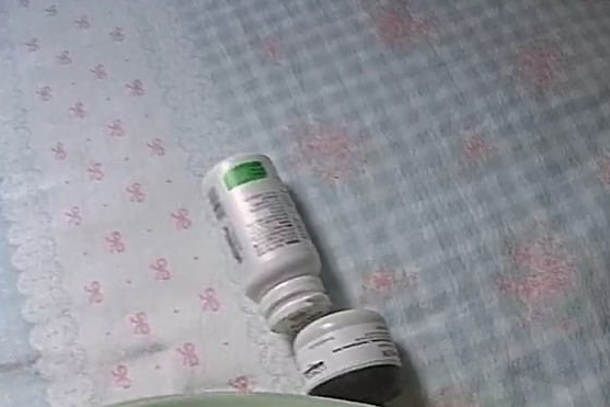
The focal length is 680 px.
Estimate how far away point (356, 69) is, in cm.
44.7
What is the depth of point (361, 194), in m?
0.420
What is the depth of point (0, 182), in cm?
48.4
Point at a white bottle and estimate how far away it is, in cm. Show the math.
Position in the image: (267, 238)
Edge pixels: (233, 257), (305, 228)
Apparent size = √((305 - 233)² + (257 - 228)²) = 78 px
Physical size ≈ 4.5 cm
Depth = focal length × physical size / apparent size = 680 × 4.5 / 78 = 39.2 cm
